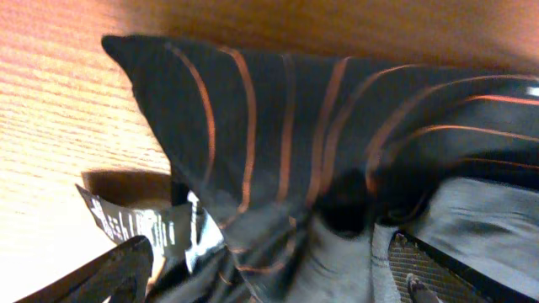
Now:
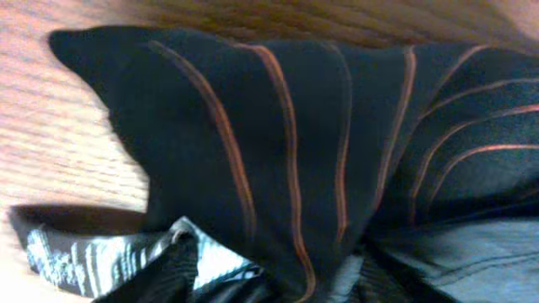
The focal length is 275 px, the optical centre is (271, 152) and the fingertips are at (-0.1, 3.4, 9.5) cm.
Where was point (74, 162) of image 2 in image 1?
[122, 144]
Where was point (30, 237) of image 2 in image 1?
[91, 203]
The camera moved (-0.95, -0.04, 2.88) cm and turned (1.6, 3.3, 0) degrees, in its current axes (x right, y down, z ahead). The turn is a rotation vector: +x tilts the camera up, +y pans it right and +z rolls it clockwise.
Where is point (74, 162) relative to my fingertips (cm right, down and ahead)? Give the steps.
In image 1: (122, 144)
Lens distortion: small
With the camera's turn undone = (122, 144) rotated by (-1.6, -3.3, 0) degrees = (101, 152)
Disparity in x = 101 - 74 = 27 px
Pixels from centre = 101 - 271 = -170 px
Depth = (focal length * move right - pixels from centre * move ahead) / disparity = (275 * (-0.95) - (-170) * 2.88) / 27 = (-261.25 - (-489.6)) / 27 = 228.35 / 27 = 8.5 cm
Right of the camera = (x - centre x) * depth / focal length = (74 - 271) * 8.5 / 275 = -6.1 cm
Down from the camera = (y - centre y) * depth / focal length = (162 - 152) * 8.5 / 275 = 0.3 cm
From the fingertips = (right, down, depth) - fingertips = (-6.1, 0.3, 8.5) - (-0.1, 3.4, 9.5) = (-6.0, -3.1, -1.0) cm
If I closed now, would that point be between the fingertips? no
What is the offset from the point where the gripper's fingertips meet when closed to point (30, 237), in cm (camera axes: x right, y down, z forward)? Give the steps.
In image 1: (91, 203)
Lens distortion: small
With the camera's turn undone = (91, 203) rotated by (-1.6, -3.3, 0) degrees = (66, 213)
Disparity in x = 66 - 30 = 36 px
Pixels from centre = 66 - 271 = -205 px
Depth = (focal length * move right - pixels from centre * move ahead) / disparity = (275 * (-0.95) - (-205) * 2.88) / 36 = (-261.25 - (-590.4)) / 36 = 329.15 / 36 = 9.1 cm
Right of the camera = (x - centre x) * depth / focal length = (30 - 271) * 9.1 / 275 = -8.0 cm
Down from the camera = (y - centre y) * depth / focal length = (237 - 152) * 9.1 / 275 = 2.8 cm
From the fingertips = (right, down, depth) - fingertips = (-8.0, 2.8, 9.1) - (-0.1, 3.4, 9.5) = (-7.9, -0.6, -0.4) cm
If I closed now, would that point be between the fingertips? no
